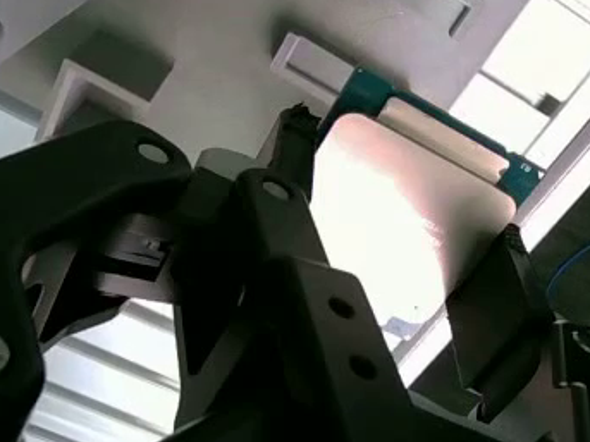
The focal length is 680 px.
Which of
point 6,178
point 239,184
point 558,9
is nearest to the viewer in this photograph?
point 6,178

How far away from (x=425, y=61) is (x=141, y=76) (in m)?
0.11

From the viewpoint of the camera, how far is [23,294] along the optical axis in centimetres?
7.7

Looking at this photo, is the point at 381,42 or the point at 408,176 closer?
the point at 408,176

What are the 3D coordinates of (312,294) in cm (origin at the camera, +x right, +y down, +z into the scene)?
(0.2, 1.0, 8.9)

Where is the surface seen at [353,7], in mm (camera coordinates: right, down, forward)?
(23, -82, 264)

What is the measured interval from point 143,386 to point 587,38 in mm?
266

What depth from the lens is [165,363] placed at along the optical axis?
34.6 centimetres

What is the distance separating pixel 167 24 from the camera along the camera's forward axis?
10.75 inches

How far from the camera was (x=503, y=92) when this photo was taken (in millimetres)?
282

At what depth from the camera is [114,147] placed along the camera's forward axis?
110 mm

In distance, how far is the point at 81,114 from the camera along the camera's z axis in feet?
0.91

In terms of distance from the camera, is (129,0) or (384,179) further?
(129,0)

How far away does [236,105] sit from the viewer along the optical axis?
0.29m

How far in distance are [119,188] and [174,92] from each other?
193mm

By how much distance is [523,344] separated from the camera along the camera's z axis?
0.416 ft

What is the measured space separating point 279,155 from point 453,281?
5.0cm

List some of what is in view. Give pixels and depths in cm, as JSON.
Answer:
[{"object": "cpu", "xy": [399, 207], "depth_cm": 14.9}]
